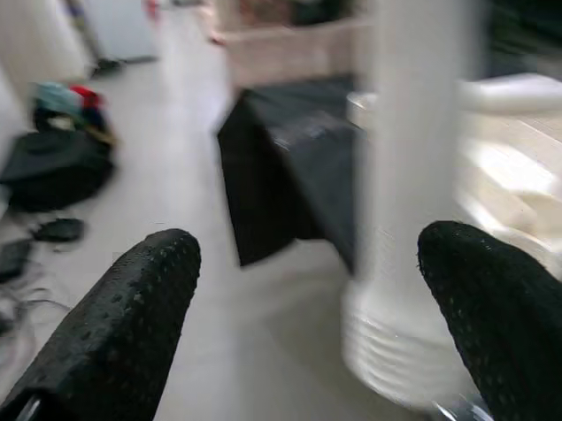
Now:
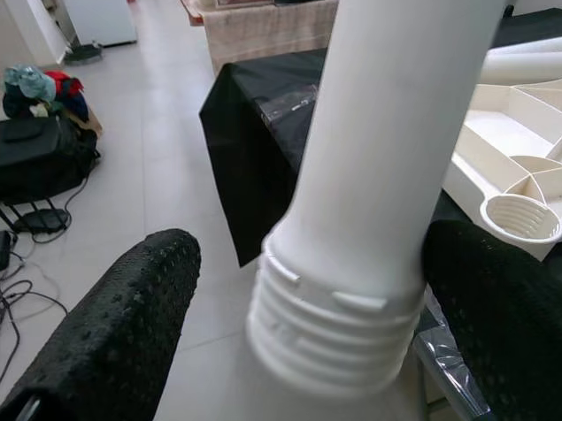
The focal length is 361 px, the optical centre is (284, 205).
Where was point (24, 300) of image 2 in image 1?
[39, 307]
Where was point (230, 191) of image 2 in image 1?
[242, 209]
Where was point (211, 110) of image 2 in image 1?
[227, 132]
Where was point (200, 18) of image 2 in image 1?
[221, 41]
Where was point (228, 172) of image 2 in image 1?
[241, 190]
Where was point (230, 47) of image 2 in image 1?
[248, 69]
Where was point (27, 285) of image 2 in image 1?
[42, 293]
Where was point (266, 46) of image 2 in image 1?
[283, 69]
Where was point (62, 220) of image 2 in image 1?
[79, 230]
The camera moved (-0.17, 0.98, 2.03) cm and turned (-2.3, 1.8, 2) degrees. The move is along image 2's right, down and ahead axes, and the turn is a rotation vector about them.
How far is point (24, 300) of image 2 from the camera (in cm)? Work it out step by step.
In image 1: (39, 307)
Lens distortion: small
With the camera's turn undone = (39, 307) rotated by (2.3, -1.8, -2) degrees = (28, 302)
Shift in x = 28 - 24 = 4 px, too small to triangulate
Depth by eye ≈ 106.2 cm
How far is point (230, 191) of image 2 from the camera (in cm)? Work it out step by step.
In image 1: (242, 209)
Lens distortion: small
With the camera's turn undone = (242, 209) rotated by (2.3, -1.8, -2) degrees = (230, 196)
Shift in y = 196 - 191 = 5 px, too small to triangulate
Depth by eye ≈ 76.4 cm
